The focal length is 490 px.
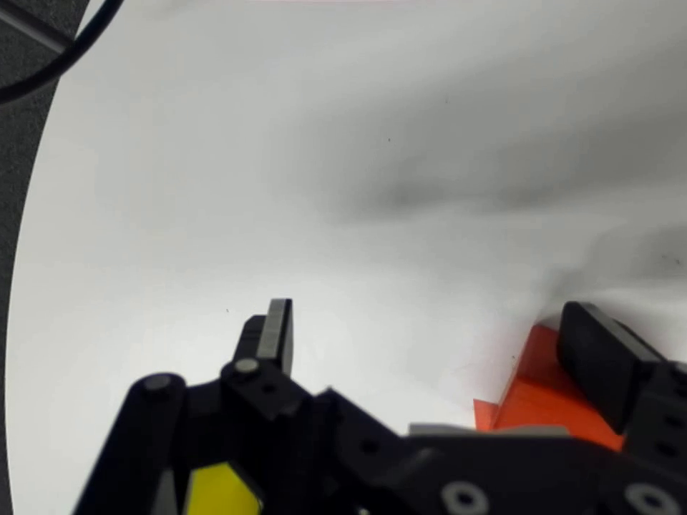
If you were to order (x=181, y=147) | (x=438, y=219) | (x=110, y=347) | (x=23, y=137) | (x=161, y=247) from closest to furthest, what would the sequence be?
(x=438, y=219) → (x=181, y=147) → (x=161, y=247) → (x=110, y=347) → (x=23, y=137)

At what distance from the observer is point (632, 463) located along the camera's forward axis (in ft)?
0.251

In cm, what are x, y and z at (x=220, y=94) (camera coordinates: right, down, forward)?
(-6.0, -7.9, 23.7)

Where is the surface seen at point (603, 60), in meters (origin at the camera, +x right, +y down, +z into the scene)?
(0.086, -0.066, 0.166)

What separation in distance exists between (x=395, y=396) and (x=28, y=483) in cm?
35.1

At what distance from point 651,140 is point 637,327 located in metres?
0.065

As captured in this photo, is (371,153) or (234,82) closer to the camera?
(371,153)

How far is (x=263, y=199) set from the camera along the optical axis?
237mm

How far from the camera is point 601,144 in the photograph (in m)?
0.171

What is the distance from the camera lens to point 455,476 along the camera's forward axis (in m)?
0.077

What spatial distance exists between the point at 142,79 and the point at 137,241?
9.0 centimetres

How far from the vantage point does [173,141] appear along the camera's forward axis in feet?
0.841

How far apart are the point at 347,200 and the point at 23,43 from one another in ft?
5.361

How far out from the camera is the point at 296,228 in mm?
232

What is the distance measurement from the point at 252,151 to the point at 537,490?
19.5 cm

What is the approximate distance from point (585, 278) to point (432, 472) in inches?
5.11

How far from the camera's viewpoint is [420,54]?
0.192 m

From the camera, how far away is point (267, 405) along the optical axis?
0.100 meters

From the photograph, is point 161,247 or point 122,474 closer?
point 122,474

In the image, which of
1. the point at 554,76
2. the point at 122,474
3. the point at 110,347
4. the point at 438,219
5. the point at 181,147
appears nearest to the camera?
the point at 122,474

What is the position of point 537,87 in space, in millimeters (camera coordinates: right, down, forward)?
(69, -60, 176)

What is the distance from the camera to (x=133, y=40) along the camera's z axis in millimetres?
255

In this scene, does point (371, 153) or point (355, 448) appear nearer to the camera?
point (355, 448)
